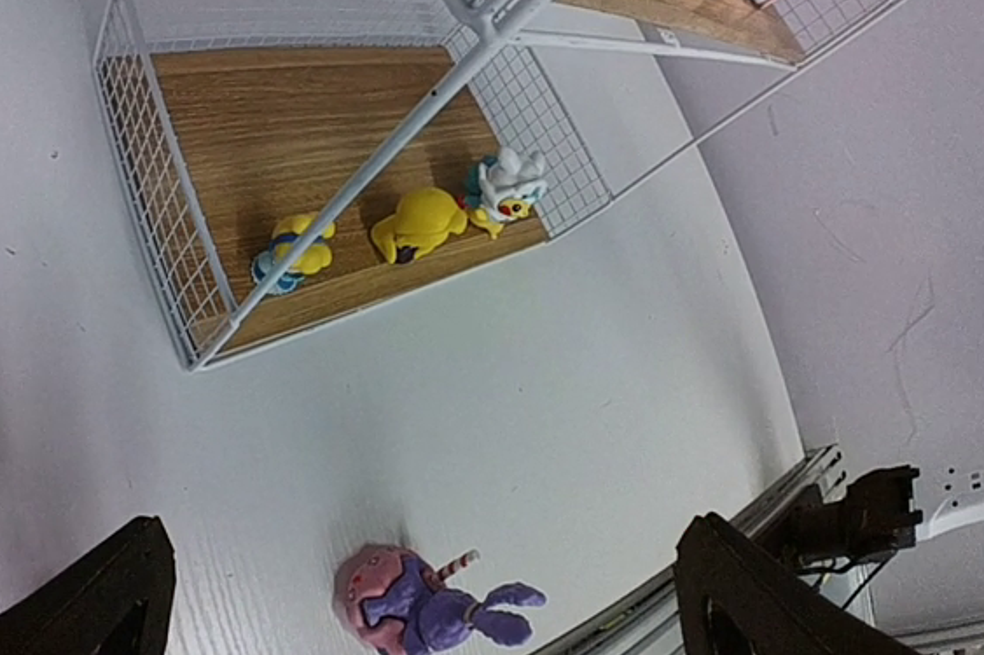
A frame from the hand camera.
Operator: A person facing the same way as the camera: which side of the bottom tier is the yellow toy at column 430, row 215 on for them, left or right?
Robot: right
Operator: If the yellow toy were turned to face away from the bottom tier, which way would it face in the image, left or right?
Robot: right
